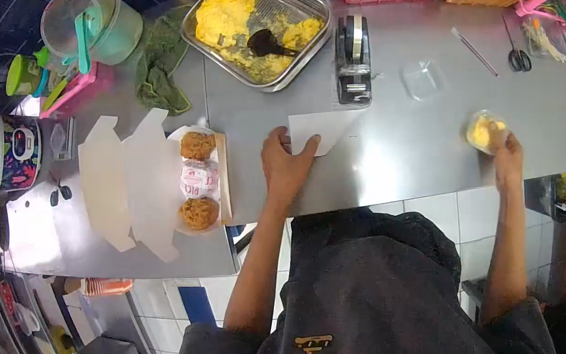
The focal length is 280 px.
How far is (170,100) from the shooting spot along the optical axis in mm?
576

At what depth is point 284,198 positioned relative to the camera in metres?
0.428

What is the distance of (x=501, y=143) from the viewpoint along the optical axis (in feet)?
1.280

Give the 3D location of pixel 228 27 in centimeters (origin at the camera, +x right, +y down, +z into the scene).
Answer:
(-13.0, -31.8, 54.2)

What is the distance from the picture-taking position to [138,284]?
160.8cm

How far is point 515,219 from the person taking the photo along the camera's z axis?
351 mm

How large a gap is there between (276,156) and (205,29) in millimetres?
329

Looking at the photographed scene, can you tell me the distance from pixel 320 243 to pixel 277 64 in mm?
345

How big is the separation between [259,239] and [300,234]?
9.41 inches

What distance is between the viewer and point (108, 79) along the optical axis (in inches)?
26.72

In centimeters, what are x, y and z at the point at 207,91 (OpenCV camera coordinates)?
(-16.6, -18.2, 57.8)

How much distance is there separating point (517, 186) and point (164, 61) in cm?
76.3

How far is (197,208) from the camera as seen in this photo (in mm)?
530

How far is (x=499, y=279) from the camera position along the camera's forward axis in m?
0.320

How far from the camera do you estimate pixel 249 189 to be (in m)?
0.574

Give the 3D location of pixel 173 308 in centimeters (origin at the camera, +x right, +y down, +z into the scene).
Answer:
(-73.2, 80.4, 157.7)
